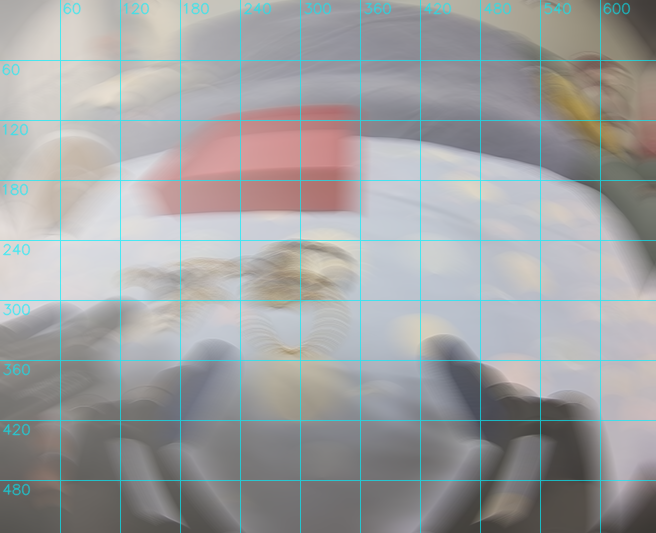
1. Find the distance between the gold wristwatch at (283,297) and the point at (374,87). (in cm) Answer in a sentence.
The distance is about 83.8 centimetres.
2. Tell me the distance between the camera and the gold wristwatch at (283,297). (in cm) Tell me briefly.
Approximately 17.1 centimetres.
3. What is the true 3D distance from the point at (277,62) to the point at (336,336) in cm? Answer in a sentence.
I get 127.4 centimetres.
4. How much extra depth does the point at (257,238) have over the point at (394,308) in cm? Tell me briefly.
Something like 5.3 centimetres.
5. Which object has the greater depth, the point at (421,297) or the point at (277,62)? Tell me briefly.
Farther: the point at (277,62)
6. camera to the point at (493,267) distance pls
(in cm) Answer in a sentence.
I'd say 19.5 centimetres.
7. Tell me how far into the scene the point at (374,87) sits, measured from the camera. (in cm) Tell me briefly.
Roughly 69.1 centimetres.
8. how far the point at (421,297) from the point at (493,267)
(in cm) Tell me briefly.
Roughly 8.4 centimetres.
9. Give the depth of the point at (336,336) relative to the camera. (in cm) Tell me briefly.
Roughly 16.3 centimetres.
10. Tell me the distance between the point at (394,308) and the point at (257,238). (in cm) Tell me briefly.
Best guess: 13.7 centimetres.
